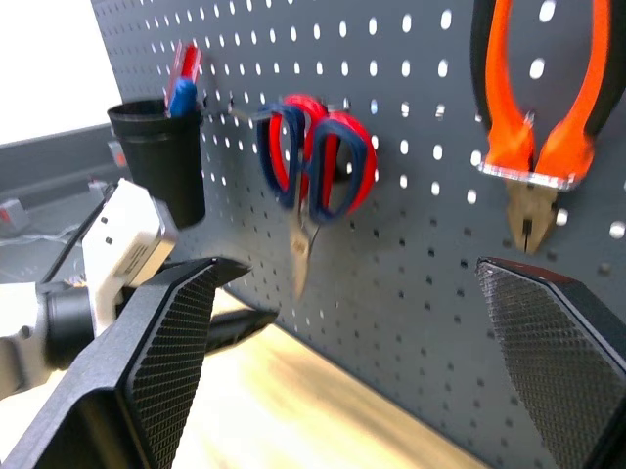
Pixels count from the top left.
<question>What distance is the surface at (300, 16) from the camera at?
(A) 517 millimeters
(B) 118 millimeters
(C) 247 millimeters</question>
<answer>(C) 247 millimeters</answer>
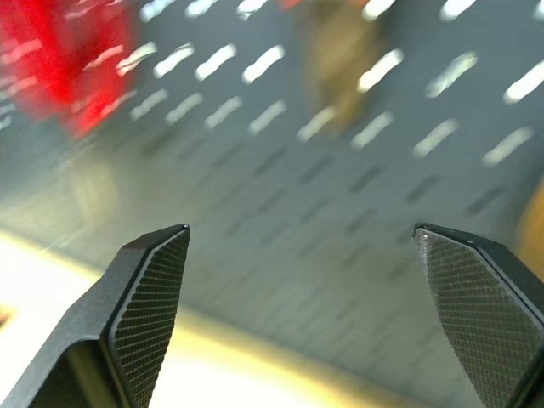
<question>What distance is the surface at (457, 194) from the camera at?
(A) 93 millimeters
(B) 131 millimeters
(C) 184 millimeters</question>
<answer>(B) 131 millimeters</answer>
